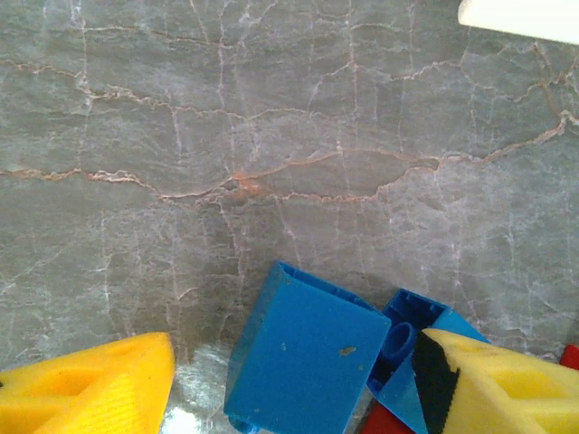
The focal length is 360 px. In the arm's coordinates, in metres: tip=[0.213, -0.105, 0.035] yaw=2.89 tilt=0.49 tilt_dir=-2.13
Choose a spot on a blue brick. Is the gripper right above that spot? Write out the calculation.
Blue brick: pixel (303, 357)
Spot straight below the gripper: (289, 349)
Gap right in the image: about 0.003 m
Gap up in the image: about -0.001 m
Image right, in the arm's axes = (cos(yaw), sin(yaw)) = (cos(2.89), sin(2.89)) = (-0.969, 0.249)
Image up, in the arm's axes = (-sin(yaw), cos(yaw)) = (-0.249, -0.969)
Move = gap right * image right + gap up * image up = 0.003 * (-0.969, 0.249) + (-0.001) * (-0.249, -0.969) = (-0.003, 0.002) m
Target = tip + move = (0.213, -0.105) + (-0.003, 0.002) = (0.210, -0.103) m
Distance to move = sqrt((-0.003)^2 + 0.002^2) = 0.004 m
Lined up (within 0.02 m)? 0.004 < 0.02, so yes
